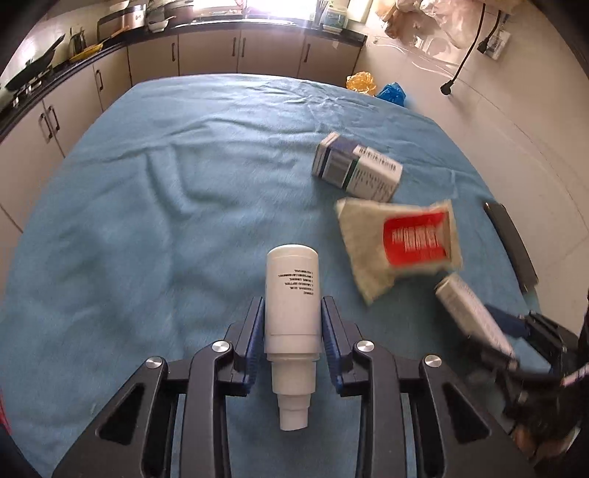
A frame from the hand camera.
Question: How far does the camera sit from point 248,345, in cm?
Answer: approx. 7.9 centimetres

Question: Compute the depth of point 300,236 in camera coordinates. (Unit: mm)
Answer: approx. 165 millimetres

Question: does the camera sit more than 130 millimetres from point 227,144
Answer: yes

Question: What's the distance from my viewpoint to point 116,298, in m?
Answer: approx. 0.112 metres

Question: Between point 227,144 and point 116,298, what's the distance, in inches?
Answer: approx. 6.9 inches

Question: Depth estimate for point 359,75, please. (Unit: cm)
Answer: approx. 68.4 centimetres

